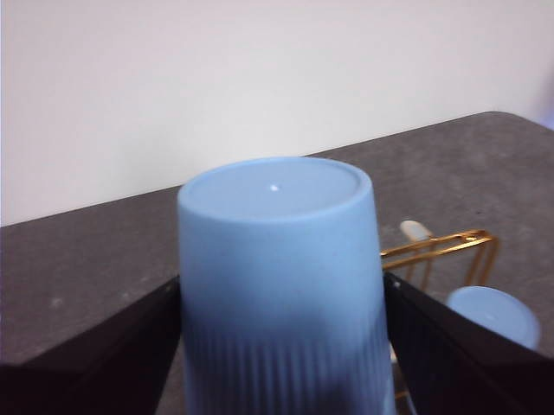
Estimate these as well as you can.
Depth reading at the surface at x=225, y=195?
Answer:
11 centimeters
Find out if the surface at x=394, y=297 is farther than 7 centimeters from the camera
Answer:
yes
Please tell me the depth of the surface at x=293, y=239 as seen from the camera.
Answer:
9 centimeters
How far does the camera sit from the surface at x=31, y=267?
Answer:
54 centimeters
